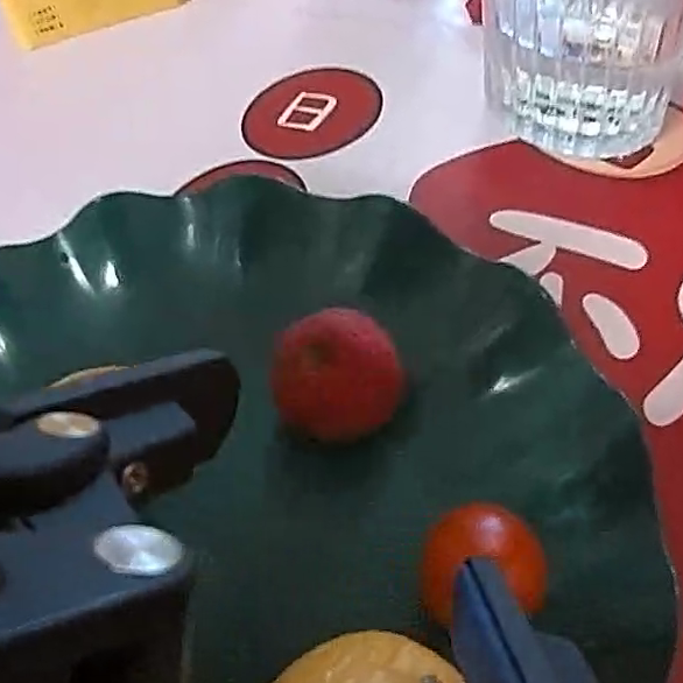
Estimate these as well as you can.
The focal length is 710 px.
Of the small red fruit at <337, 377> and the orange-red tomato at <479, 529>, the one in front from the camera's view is the orange-red tomato.
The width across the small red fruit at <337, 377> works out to 33 mm.
